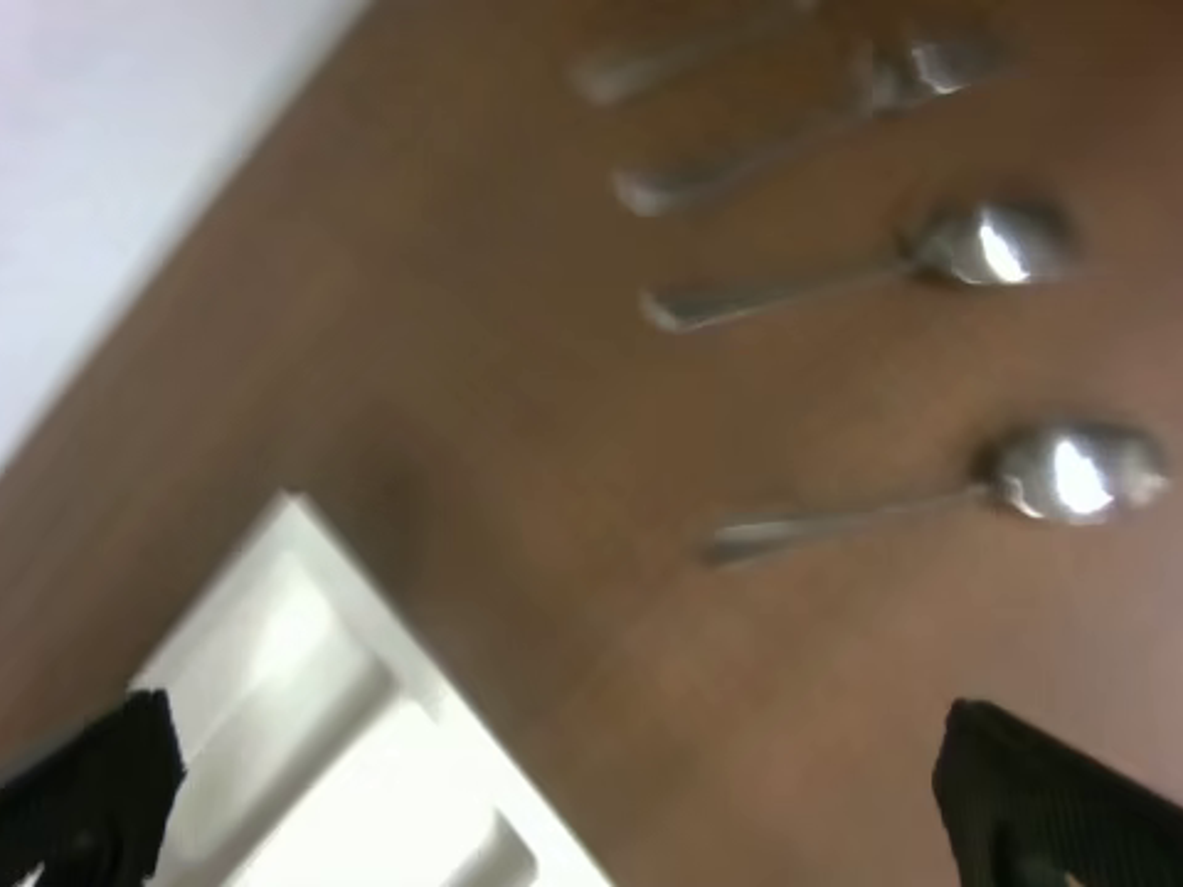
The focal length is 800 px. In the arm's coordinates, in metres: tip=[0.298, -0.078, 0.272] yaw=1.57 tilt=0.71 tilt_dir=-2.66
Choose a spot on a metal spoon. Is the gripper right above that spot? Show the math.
Metal spoon: at (937, 65)
Where the gripper would land: (793, 631)
Gap right in the image ~ 0.079 m
Gap up in the image ~ 0.257 m
Image right, in the arm's axes = (cos(yaw), sin(yaw)) = (cos(1.57), sin(1.57)) = (0.001, 1.000)
Image up, in the arm's axes = (-sin(yaw), cos(yaw)) = (-1.000, 0.001)
Move = gap right * image right + gap up * image up = 0.079 * (0.001, 1.000) + 0.257 * (-1.000, 0.001) = (-0.257, 0.079) m
Target = tip + move = (0.298, -0.078) + (-0.257, 0.079) = (0.041, 0.001) m
Length of the move = sqrt((-0.257)**2 + 0.079**2) = 0.269 m
Lined up (within 0.02 m)? 0.269 >= 0.02, so no
